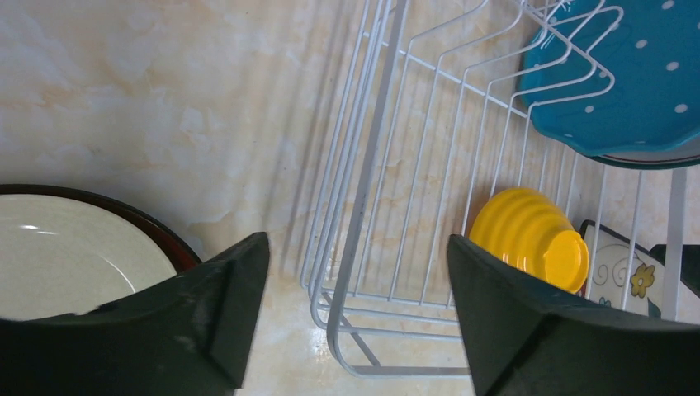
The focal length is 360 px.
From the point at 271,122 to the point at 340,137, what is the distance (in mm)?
55

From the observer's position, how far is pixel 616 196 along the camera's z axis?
45.7 centimetres

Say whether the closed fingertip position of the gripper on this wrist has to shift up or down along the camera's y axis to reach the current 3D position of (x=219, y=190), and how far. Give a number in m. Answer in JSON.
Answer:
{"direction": "up", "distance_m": 0.025}

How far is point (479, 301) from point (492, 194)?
268mm

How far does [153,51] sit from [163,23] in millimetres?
20

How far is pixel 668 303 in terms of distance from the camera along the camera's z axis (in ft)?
0.988

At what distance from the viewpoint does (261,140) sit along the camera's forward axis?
0.257 metres

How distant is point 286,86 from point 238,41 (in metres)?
0.044

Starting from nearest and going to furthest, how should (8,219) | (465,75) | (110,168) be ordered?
(8,219) < (110,168) < (465,75)

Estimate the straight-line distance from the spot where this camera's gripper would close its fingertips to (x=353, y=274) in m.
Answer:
0.146

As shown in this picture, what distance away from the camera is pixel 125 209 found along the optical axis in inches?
7.81

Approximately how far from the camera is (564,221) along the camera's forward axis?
0.998ft

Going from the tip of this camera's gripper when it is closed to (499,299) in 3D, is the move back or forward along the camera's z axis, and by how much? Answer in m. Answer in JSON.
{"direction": "back", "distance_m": 0.056}

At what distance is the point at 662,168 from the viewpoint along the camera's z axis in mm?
284

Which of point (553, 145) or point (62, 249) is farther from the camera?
point (553, 145)

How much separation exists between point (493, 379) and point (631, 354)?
57 millimetres

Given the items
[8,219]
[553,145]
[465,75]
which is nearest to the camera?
[8,219]

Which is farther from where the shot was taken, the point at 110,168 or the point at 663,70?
the point at 663,70

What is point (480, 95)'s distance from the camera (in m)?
0.353

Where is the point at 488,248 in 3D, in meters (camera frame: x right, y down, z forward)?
(0.111, 0.043, 0.300)

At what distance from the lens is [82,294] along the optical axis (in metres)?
0.198

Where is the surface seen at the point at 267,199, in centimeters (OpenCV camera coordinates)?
(-6.4, 0.1, 25.9)

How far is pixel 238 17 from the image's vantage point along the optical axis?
25.1 cm

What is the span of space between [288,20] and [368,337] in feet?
0.846

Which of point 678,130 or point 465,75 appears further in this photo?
point 465,75

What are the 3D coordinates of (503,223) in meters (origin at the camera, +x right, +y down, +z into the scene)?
(0.124, 0.022, 0.300)

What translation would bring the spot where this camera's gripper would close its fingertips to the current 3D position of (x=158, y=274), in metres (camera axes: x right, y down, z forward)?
(-0.115, 0.025, 0.057)
